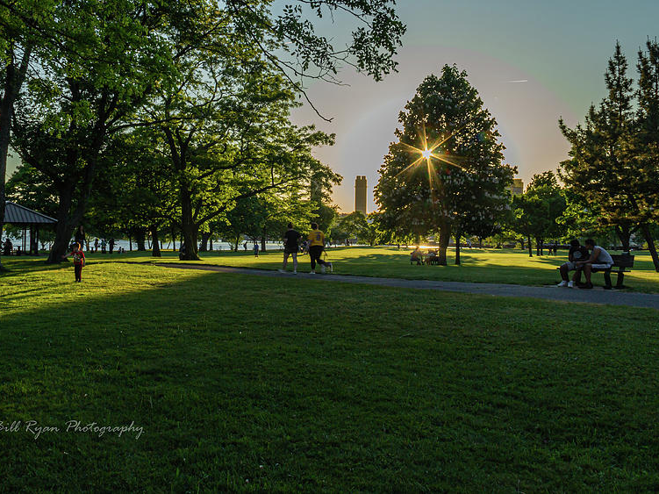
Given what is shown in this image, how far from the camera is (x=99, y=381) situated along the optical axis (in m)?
4.43

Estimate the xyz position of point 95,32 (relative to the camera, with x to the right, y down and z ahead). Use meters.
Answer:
(-4.77, -4.36, 8.23)

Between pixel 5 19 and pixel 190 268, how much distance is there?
14.2 m

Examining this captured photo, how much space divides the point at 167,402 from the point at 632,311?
898cm

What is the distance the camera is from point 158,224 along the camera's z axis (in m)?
38.8

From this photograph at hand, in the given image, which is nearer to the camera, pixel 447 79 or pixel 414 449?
pixel 414 449

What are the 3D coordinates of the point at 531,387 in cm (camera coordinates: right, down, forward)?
(226, 157, 458)

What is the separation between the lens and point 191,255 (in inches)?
1167

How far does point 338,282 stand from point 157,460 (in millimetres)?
10567

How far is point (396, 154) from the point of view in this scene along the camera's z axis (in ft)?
104

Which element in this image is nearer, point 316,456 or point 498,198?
point 316,456

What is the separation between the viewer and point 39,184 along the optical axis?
46109 mm

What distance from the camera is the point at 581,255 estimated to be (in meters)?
13.4

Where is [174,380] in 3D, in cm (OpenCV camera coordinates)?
(-173, 149, 452)

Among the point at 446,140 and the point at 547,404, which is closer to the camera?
the point at 547,404

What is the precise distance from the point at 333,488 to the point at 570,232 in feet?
163

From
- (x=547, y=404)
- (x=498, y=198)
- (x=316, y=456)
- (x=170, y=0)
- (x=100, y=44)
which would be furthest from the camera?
(x=498, y=198)

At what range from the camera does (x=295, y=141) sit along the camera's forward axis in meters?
29.1

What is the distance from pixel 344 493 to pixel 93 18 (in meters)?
9.46

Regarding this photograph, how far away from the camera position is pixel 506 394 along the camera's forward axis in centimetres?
443

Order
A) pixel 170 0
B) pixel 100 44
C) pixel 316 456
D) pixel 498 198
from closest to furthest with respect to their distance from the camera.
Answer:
pixel 316 456, pixel 100 44, pixel 170 0, pixel 498 198

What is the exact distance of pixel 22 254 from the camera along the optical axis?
3651cm

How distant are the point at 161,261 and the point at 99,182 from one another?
6.76 metres
